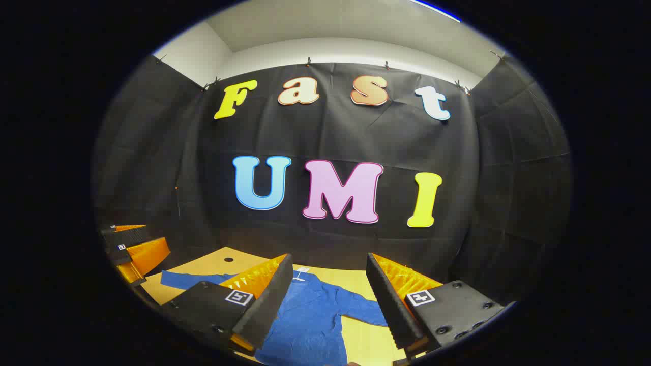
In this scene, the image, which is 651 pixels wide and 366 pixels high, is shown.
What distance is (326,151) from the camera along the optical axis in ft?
2.50

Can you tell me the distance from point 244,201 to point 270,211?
169 millimetres

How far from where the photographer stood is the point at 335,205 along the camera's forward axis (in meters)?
0.76

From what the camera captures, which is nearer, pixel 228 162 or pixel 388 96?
pixel 388 96

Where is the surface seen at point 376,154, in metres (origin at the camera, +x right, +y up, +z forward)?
(0.231, 0.176, 0.733)

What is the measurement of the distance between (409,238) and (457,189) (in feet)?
1.34

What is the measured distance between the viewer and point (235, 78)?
0.80 m

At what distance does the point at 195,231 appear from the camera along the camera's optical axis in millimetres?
720

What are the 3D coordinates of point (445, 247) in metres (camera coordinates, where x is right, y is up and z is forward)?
(0.687, -0.398, 0.704)

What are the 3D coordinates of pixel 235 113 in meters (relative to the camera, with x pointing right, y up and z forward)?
(-0.586, 0.535, 0.818)

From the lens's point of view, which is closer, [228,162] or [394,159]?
[394,159]

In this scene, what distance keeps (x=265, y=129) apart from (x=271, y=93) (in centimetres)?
28.6

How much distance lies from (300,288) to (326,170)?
615 mm

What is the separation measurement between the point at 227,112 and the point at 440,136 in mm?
1284

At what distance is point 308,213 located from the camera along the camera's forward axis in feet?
2.55

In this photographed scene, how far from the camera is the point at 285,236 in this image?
2.634 ft

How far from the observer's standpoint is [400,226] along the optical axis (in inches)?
28.78

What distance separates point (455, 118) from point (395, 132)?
1.550 ft

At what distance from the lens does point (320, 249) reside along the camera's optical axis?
0.79 m

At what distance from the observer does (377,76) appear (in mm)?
727
